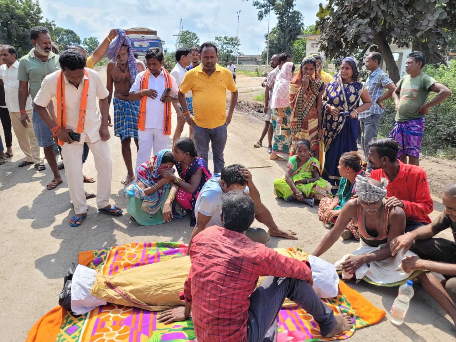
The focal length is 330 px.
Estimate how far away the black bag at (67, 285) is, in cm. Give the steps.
Edges: (72, 263), (67, 310)
Real size ≈ 36.8 cm
Size in pixels = √((72 − 67)² + (310 − 263)²) = 47 px
Depth = focal length × real size ÷ size in pixels = 330 × 36.8 ÷ 47 = 258.4 cm
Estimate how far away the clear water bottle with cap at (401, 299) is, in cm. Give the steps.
Edges: (410, 280), (393, 323)
Real size ≈ 36.3 cm
Size in pixels = √((410 − 393)² + (323 − 280)²) = 46 px
Depth = focal length × real size ÷ size in pixels = 330 × 36.3 ÷ 46 = 260.4 cm
